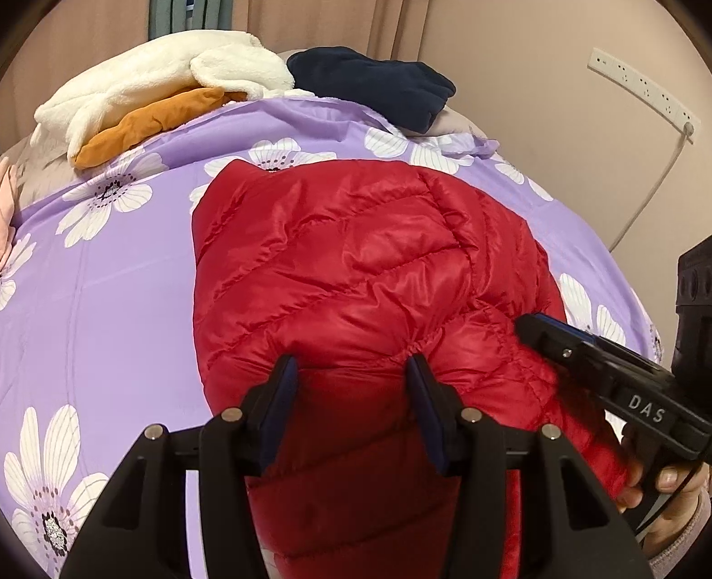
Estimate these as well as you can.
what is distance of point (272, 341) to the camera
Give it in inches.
I'd estimate 4.5 inches.
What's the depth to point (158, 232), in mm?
282 millimetres or so.
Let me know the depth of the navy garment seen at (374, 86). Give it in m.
About 0.433 metres from the camera.
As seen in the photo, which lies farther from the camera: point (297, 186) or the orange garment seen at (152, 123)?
Farther: the orange garment seen at (152, 123)
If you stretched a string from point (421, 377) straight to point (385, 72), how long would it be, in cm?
Roughly 57.3 centimetres.
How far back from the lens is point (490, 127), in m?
It's roughly 0.877 metres from the lens.
